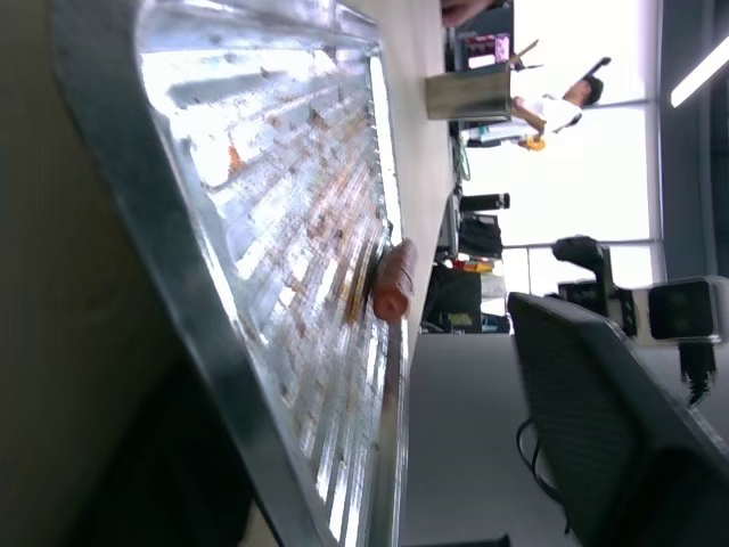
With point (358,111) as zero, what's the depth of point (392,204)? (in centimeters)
5.6cm
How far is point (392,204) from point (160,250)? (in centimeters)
22.3cm
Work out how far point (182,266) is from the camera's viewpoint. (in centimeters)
6.6cm
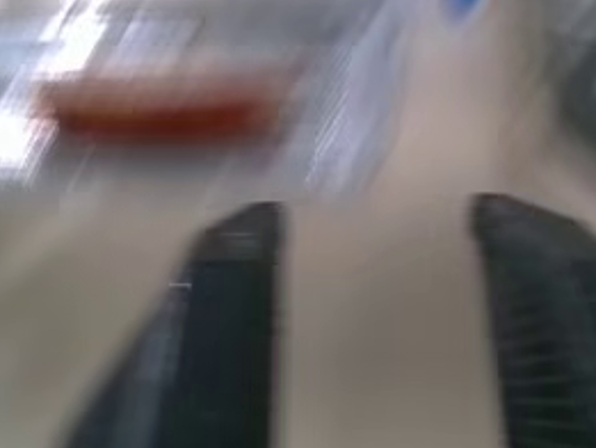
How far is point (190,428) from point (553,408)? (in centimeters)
2.7cm
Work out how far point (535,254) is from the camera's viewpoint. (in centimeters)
7.9cm
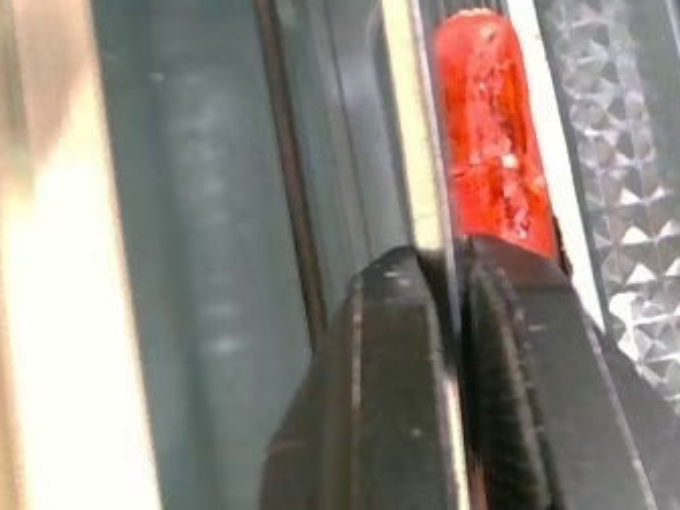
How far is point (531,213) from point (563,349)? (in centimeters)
4.8cm
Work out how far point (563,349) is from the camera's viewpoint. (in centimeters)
7.0cm
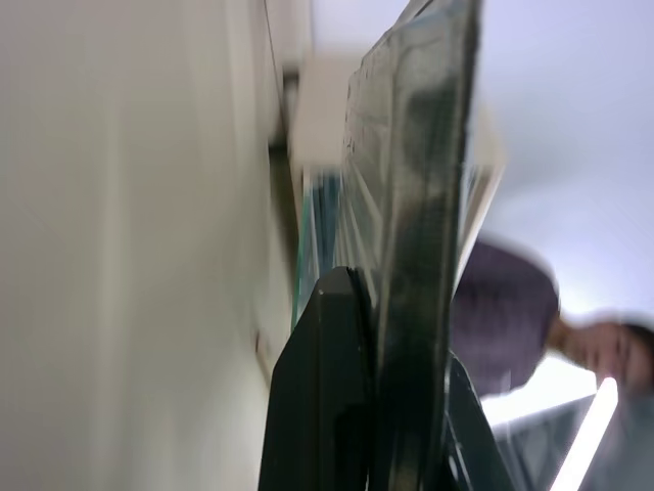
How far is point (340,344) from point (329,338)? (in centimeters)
0.2cm
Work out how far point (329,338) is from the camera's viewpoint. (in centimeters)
6.6cm
